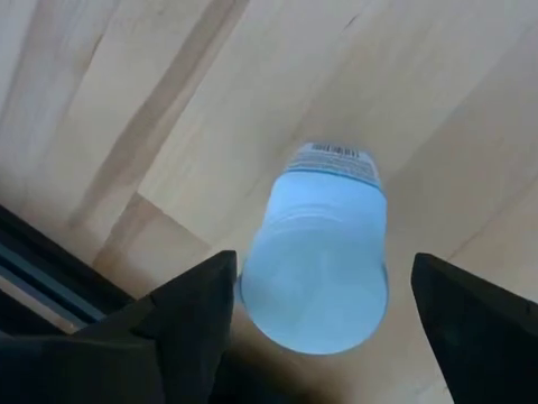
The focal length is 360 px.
The left/right displacement of the upright white bottle at pixel <316, 260> relative to the tool tip is 4 mm to the left.
In the wrist camera frame, the gripper points at the upright white bottle at pixel <316, 260> by going up.
